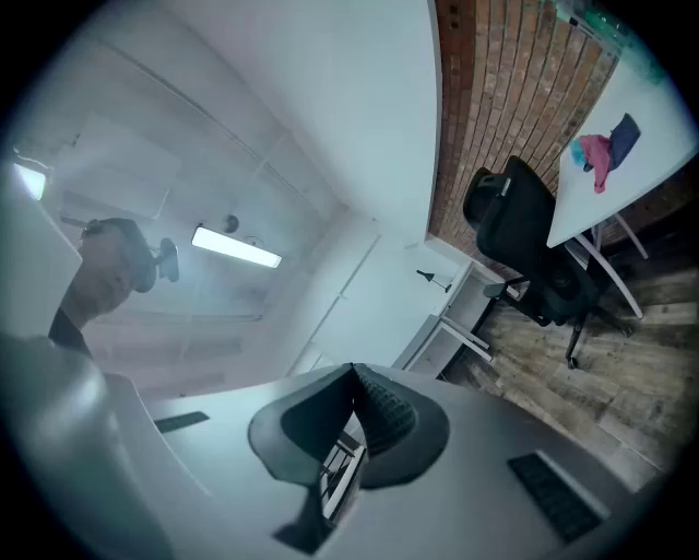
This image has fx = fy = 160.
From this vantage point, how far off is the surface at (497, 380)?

Maybe 1.01 metres.

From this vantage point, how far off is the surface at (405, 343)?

Maybe 2.18 metres.

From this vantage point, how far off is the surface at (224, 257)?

Maybe 1.81 metres.

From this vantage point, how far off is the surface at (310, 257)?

Maybe 2.85 metres.

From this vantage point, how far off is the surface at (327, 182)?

Maybe 2.21 metres.

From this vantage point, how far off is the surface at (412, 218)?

Maybe 1.82 metres.

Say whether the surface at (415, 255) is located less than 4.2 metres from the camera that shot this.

Yes

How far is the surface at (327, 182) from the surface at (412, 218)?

Roughly 1.36 metres.

